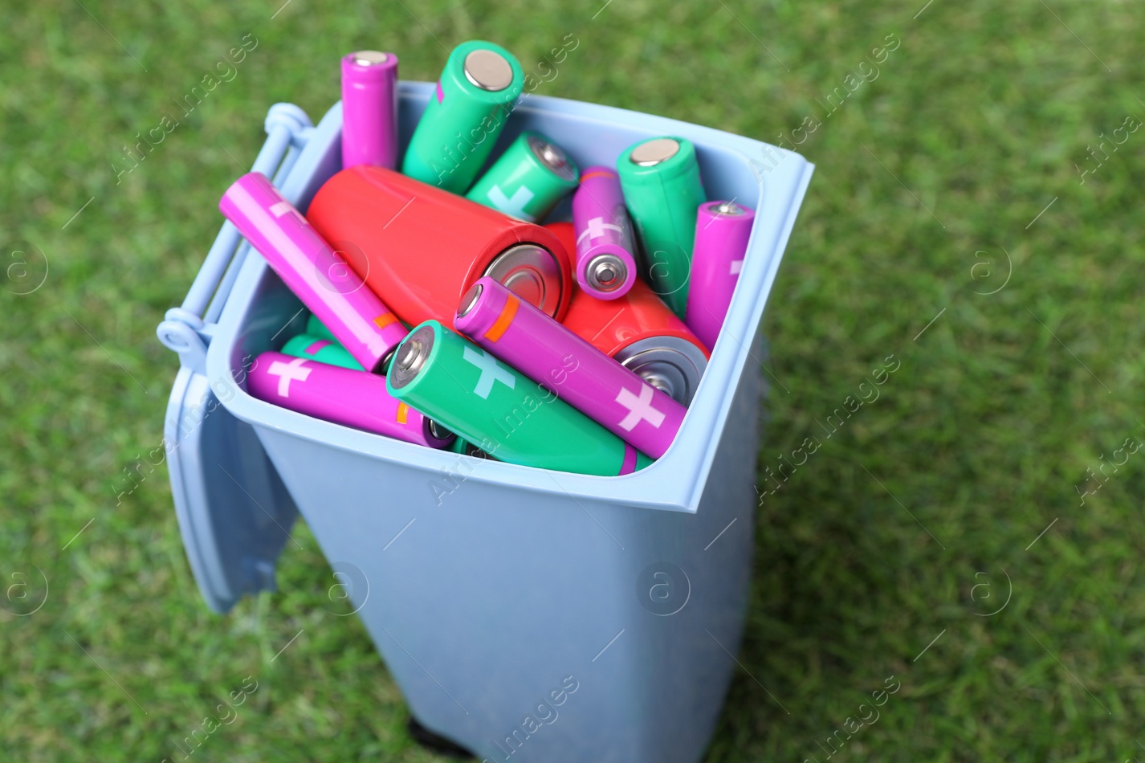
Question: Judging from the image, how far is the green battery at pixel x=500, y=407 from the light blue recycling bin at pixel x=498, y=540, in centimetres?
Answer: ~3.5 centimetres

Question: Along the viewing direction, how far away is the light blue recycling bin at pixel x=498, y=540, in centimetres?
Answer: ~28.7 centimetres

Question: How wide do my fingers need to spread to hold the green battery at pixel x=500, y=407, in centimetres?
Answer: ~1.4 centimetres

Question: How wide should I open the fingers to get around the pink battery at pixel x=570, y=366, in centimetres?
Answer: ~1.0 centimetres

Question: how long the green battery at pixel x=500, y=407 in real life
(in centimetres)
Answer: ~4.4 centimetres

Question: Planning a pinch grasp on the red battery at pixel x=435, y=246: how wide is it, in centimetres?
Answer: ~2.5 centimetres

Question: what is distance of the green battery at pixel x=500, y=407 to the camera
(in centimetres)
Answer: ~26.2 centimetres

